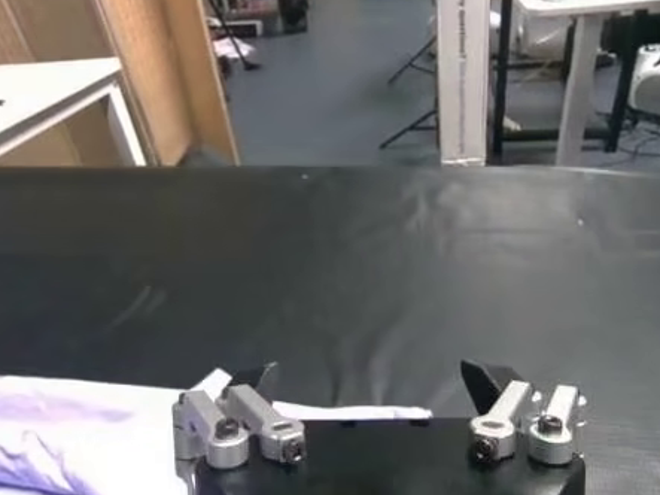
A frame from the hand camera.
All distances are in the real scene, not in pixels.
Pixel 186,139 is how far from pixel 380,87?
approx 139 cm
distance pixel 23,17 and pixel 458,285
About 227 cm apart.
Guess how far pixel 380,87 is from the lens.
Looks like 322 cm.
